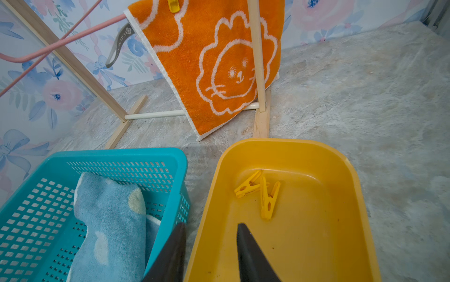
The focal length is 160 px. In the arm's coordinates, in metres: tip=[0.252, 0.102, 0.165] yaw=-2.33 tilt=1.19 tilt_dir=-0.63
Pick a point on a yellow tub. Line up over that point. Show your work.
Yellow tub: at (341, 195)
Where the gripper would land: (252, 261)
Gap right in the image: about 0.122 m
Gap up in the image: about 0.056 m
Image right, in the arm's axes = (cos(yaw), sin(yaw)) = (cos(-2.33), sin(-2.33)) = (-0.688, -0.725)
Image up, in the arm's axes = (-sin(yaw), cos(yaw)) = (0.725, -0.688)
Move = gap right * image right + gap up * image up = 0.122 * (-0.688, -0.725) + 0.056 * (0.725, -0.688) = (-0.043, -0.127) m
Target = tip + move = (0.252, 0.102) + (-0.043, -0.127) = (0.209, -0.025) m
Length of the move = sqrt((-0.043)^2 + (-0.127)^2) = 0.134 m
Lined up already (within 0.02 m)? 0.134 >= 0.02, so no
